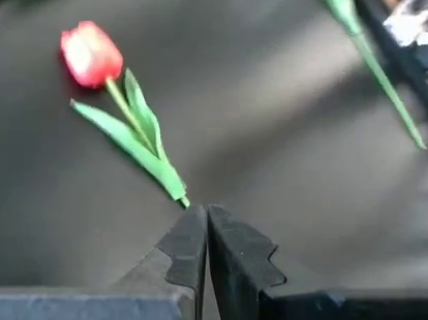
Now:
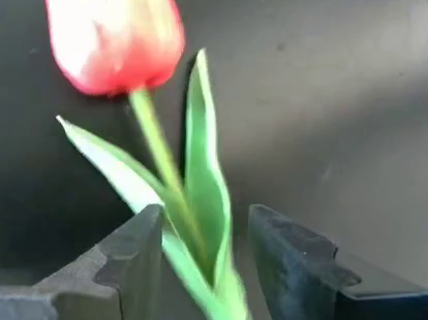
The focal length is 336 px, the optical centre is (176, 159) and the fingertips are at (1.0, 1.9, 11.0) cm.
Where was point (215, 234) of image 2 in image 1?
[152, 134]
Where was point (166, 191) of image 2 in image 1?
[129, 125]
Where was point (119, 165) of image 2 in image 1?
[106, 113]
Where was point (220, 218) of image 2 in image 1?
[152, 127]
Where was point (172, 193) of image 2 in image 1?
[131, 123]
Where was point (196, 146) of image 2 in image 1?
[136, 105]
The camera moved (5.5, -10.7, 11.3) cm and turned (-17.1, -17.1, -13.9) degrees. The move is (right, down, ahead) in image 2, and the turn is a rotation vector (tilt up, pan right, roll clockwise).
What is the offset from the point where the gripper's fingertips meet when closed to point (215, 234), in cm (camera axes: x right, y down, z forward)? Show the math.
Match in image 1: (152, 134)
Lens distortion: small
Corrected for the turn = (152, 134) rotated by (17.1, 17.1, 13.9) degrees = (276, 33)
Disparity in y = 33 - 234 = -201 px
Pixels from centre = 33 - 159 = -126 px
Depth = (focal length * move down - pixels from centre * move ahead) / disparity = (336 * (-10.7) - (-126) * 11.3) / (-201) = (-3595.2 - (-1423.8)) / (-201) = -2171.4 / (-201) = 10.8 cm
Right of the camera = (x - centre x) * depth / focal length = (215 - 176) * 10.8 / 336 = 1.3 cm
Down from the camera = (y - centre y) * depth / focal length = (234 - 159) * 10.8 / 336 = 2.4 cm
From the fingertips = (right, down, depth) - fingertips = (1.3, 2.4, 10.8) - (1.0, 1.9, 11.0) = (0.3, 0.5, -0.2) cm
Between the fingers? yes
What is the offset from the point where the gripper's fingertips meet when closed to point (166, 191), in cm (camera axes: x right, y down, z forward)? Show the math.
Match in image 1: (129, 125)
Lens distortion: small
Corrected for the turn = (129, 125) rotated by (17.1, 17.1, 13.9) degrees = (254, 18)
Disparity in y = 18 - 191 = -173 px
Pixels from centre = 18 - 159 = -141 px
Depth = (focal length * move down - pixels from centre * move ahead) / disparity = (336 * (-10.7) - (-141) * 11.3) / (-173) = (-3595.2 - (-1593.3)) / (-173) = -2001.9 / (-173) = 11.6 cm
Right of the camera = (x - centre x) * depth / focal length = (166 - 176) * 11.6 / 336 = -0.3 cm
Down from the camera = (y - centre y) * depth / focal length = (191 - 159) * 11.6 / 336 = 1.1 cm
From the fingertips = (right, down, depth) - fingertips = (-0.3, 1.1, 11.6) - (1.0, 1.9, 11.0) = (-1.3, -0.8, 0.6) cm
Between the fingers? maybe
